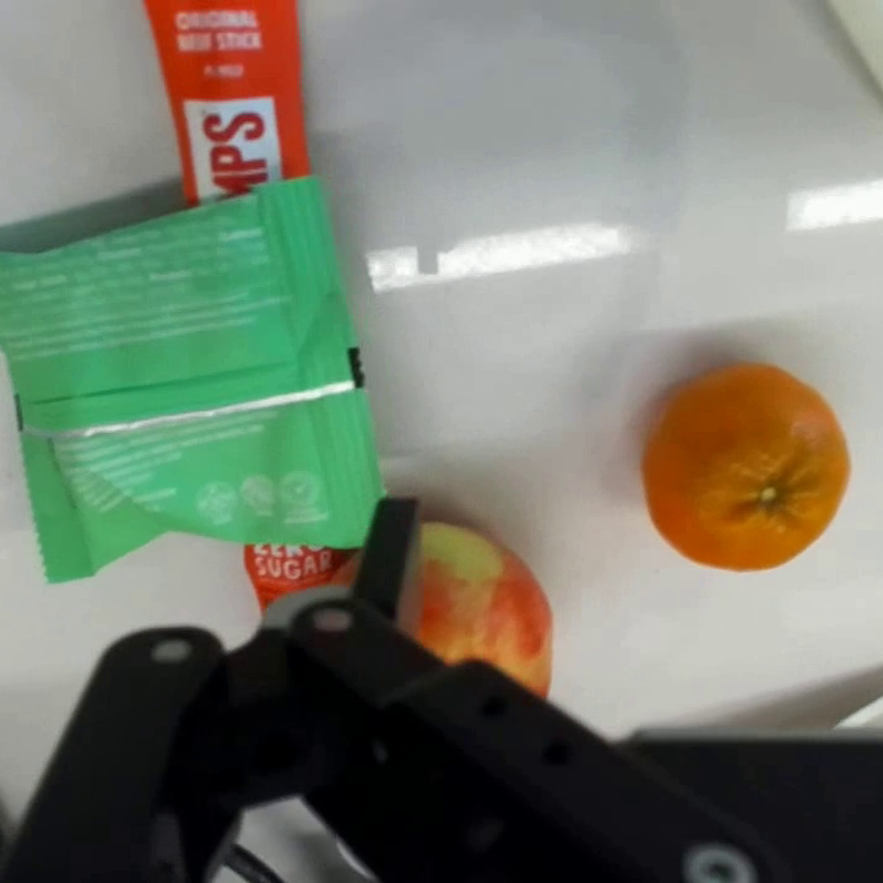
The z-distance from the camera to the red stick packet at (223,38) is 19.2 cm.
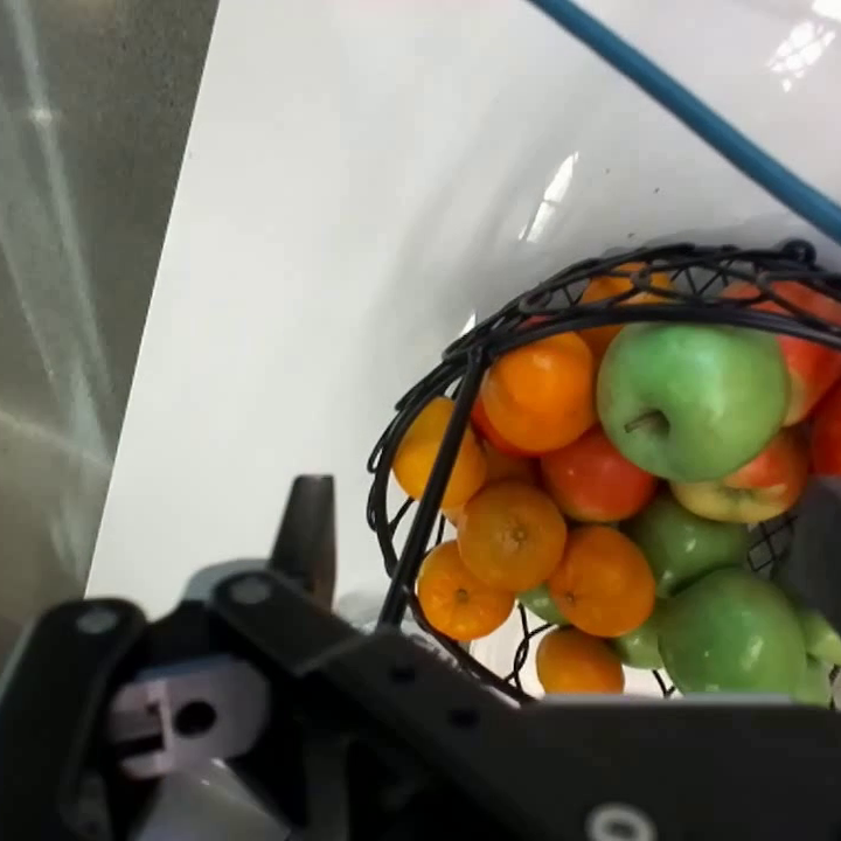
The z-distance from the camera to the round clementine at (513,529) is 41.9 cm.
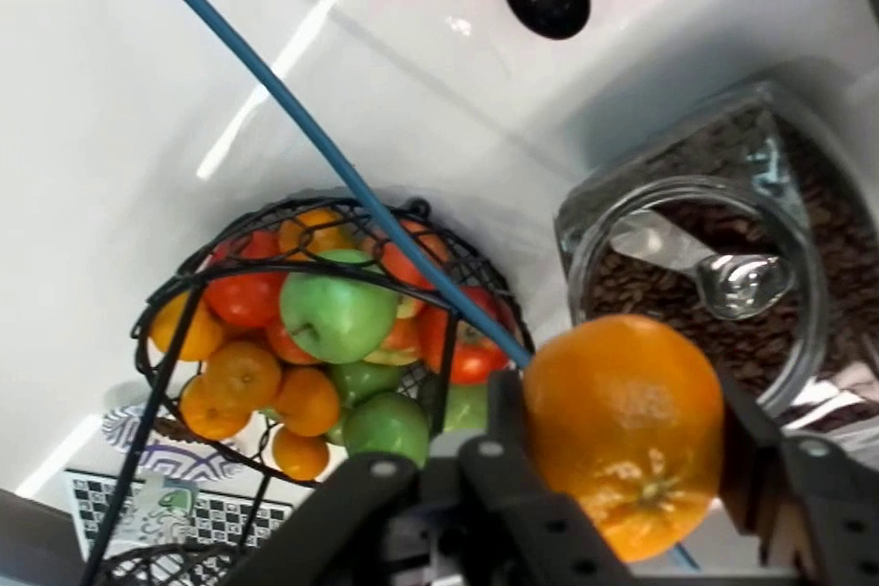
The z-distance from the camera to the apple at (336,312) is 42.1 cm.
